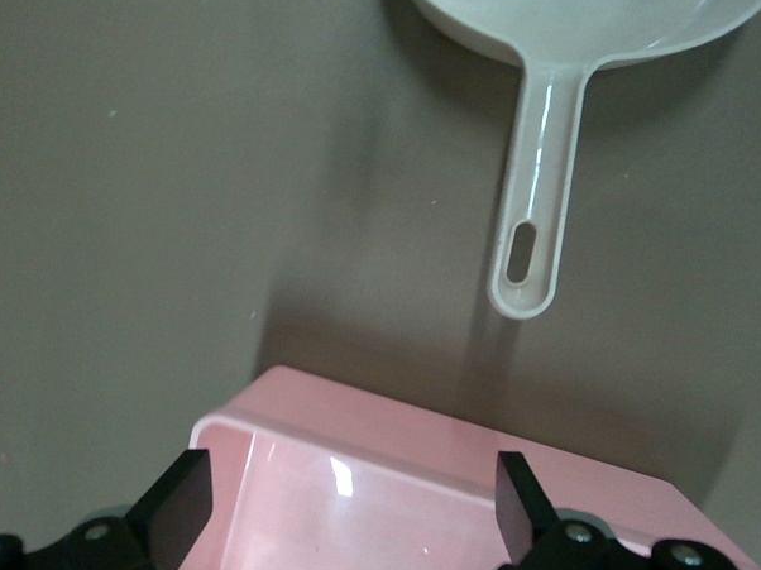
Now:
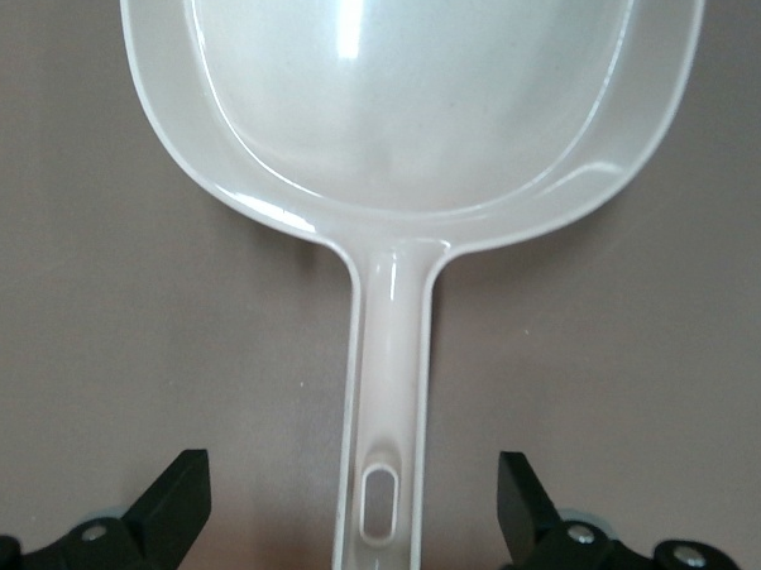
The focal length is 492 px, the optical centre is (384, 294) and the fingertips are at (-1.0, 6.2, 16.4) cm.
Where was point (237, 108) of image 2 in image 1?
out of view
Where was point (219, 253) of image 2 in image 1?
[380, 76]
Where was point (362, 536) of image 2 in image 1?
[506, 278]
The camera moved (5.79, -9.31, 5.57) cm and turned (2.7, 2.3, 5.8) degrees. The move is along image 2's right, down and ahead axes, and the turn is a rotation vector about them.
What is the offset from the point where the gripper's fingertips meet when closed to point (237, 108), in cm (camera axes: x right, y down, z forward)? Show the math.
In image 1: out of view, so can't triangulate
Estimated depth ≈ 23.0 cm
Right of the camera ≈ -7.0 cm
Down from the camera ≈ -8.8 cm
Offset = (right, down, depth) - fingertips = (-7.0, -8.8, 23.0) - (-1.0, 6.2, 16.4) = (-6.0, -15.0, 6.6) cm
If I closed now, would that point be between the fingertips? no
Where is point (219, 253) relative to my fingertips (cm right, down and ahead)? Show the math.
In image 1: (380, 76)
Lens distortion: small
Corrected for the turn = (380, 76) rotated by (-2.7, -2.3, -5.8) degrees = (340, 105)
Parallax in y = 105 - 253 = -148 px
Pixels from centre = 105 - 294 = -189 px
Depth = (focal length * move down - pixels from centre * move ahead) / parallax = (492 * (-9.31) - (-189) * 5.57) / (-148) = (-4580.52 - (-1052.73)) / (-148) = -3527.79 / (-148) = 23.8 cm
Right of the camera = (x - centre x) * depth / focal length = (219 - 384) * 23.8 / 492 = -8.0 cm
Down from the camera = (y - centre y) * depth / focal length = (253 - 294) * 23.8 / 492 = -2.0 cm
Offset = (right, down, depth) - fingertips = (-8.0, -2.0, 23.8) - (-1.0, 6.2, 16.4) = (-7.0, -8.2, 7.4) cm
If I closed now, would that point be between the fingertips? no
